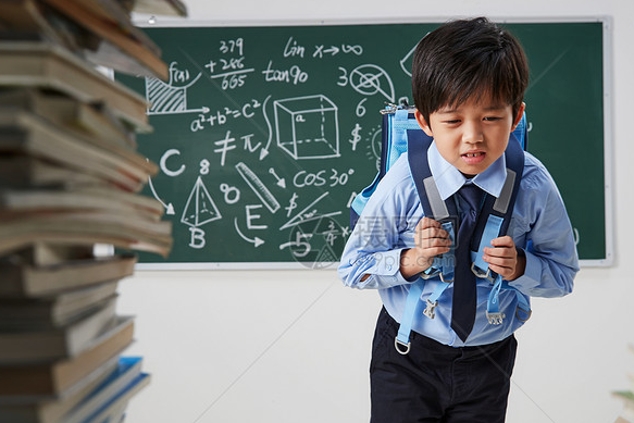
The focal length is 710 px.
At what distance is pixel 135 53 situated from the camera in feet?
2.08

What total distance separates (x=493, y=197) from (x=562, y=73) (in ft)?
5.11

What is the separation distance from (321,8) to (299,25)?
111 mm

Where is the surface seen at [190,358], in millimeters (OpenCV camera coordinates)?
(-507, 594, 2878)

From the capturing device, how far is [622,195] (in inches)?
108

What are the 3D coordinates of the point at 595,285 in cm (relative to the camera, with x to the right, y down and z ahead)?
(111, 29, 273)

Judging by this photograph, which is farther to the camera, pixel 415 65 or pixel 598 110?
pixel 598 110

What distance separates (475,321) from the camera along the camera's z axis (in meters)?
1.43

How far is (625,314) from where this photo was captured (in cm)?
272

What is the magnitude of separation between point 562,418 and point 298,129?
1.57 metres

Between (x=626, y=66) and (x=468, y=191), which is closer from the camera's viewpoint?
(x=468, y=191)

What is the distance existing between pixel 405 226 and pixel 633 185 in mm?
1619

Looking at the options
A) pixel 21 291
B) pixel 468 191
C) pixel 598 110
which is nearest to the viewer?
pixel 21 291

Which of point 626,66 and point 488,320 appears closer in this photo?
point 488,320

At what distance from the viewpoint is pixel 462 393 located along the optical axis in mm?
1443

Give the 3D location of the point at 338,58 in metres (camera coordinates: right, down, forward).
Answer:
(0.09, -0.60, 2.82)

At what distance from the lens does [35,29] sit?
503 mm

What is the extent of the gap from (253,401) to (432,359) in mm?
1535

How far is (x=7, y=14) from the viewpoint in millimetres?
486

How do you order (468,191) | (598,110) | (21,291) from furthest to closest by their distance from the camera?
(598,110)
(468,191)
(21,291)

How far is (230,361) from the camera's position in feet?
9.41

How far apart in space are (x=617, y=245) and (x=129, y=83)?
6.73ft

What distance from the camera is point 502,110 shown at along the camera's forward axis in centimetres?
132
